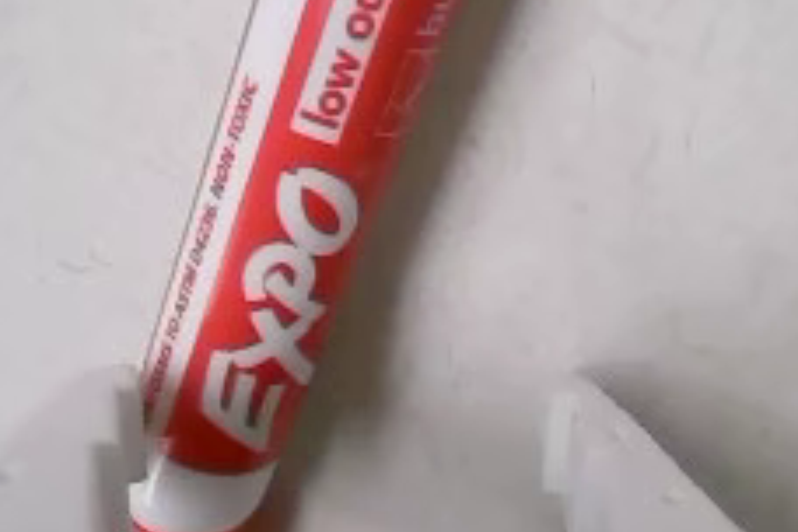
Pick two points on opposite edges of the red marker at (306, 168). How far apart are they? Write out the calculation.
Physical size ≈ 1.6 cm
Endpoints: (218, 133), (377, 196)
Size in the image = √((377 − 218)² + (196 − 133)²) = 171 px
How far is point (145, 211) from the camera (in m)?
0.14
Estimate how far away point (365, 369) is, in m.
0.14
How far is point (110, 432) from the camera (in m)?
0.11
